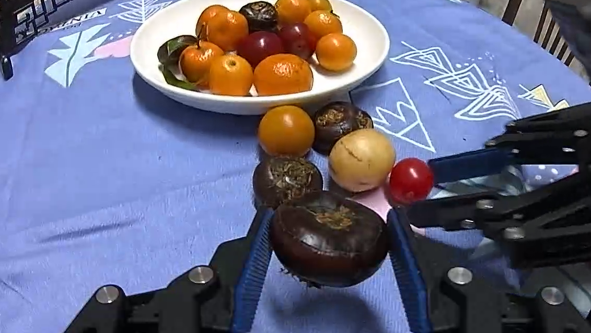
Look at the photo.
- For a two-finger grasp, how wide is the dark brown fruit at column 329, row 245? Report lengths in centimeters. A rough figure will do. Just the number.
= 4
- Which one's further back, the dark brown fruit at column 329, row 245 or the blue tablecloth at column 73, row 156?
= blue tablecloth
